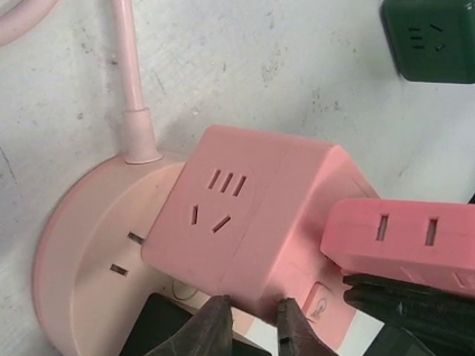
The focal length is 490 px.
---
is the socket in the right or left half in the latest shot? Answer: left
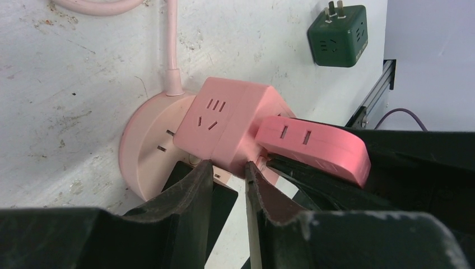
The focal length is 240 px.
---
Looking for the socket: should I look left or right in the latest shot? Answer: right
